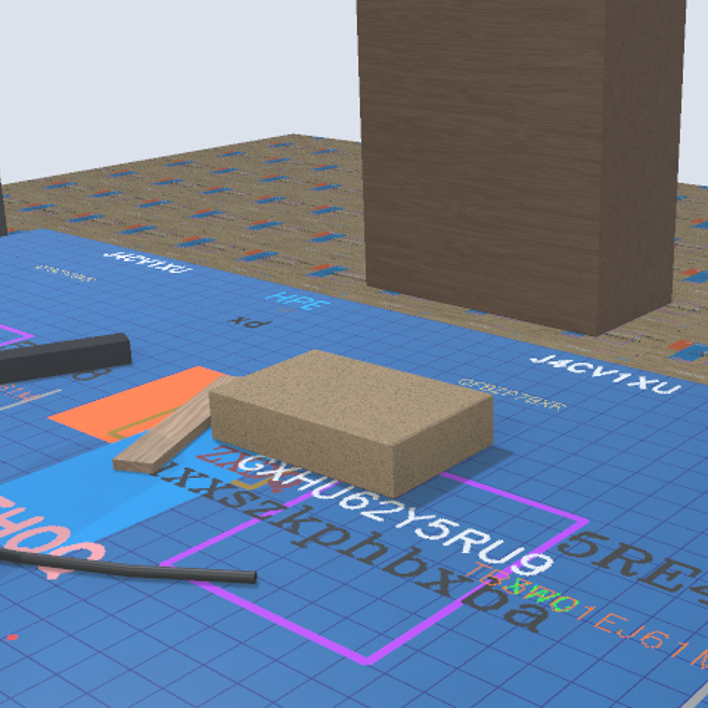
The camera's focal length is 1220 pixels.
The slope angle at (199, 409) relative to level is 0°.
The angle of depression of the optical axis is 19°.
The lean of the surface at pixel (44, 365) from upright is 0°.
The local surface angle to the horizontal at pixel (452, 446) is 90°.
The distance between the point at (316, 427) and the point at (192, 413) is 9 cm.
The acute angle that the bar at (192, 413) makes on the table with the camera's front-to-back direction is 20°.
